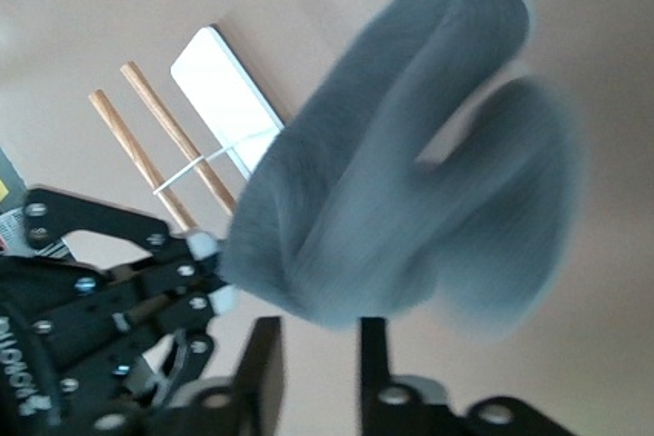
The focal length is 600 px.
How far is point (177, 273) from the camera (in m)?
0.263
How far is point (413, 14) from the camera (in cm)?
21.4
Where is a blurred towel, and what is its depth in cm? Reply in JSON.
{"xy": [403, 176], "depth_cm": 18.8}
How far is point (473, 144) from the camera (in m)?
0.195
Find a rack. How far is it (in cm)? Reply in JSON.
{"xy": [208, 73], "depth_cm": 66.8}
